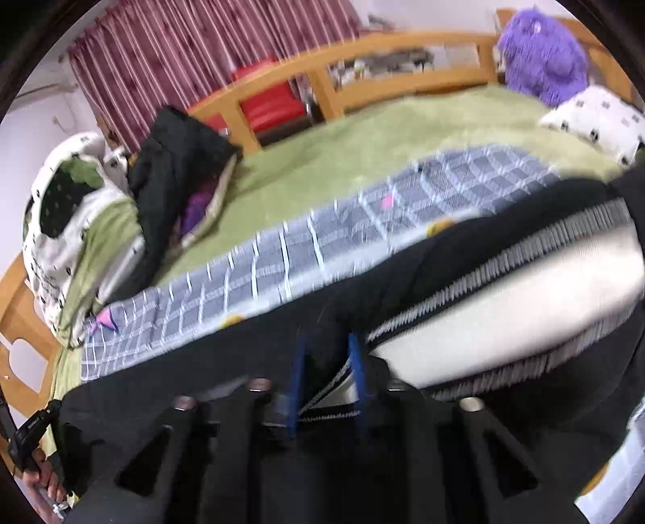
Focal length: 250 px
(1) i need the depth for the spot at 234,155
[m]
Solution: In camera coordinates, the spot at 234,155 has a depth of 0.539 m.
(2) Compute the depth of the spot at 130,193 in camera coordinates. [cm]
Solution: Measured from the camera, the spot at 130,193 is 43.4 cm away.
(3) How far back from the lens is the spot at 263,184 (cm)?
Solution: The z-distance from the camera to the spot at 263,184 is 49.8 cm.
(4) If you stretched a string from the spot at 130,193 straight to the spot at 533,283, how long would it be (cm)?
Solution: A string stretched from the spot at 130,193 to the spot at 533,283 would measure 71.0 cm.
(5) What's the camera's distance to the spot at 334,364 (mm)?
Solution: The distance between the lens and the spot at 334,364 is 127 mm.
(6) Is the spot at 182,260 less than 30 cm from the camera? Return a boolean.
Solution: false
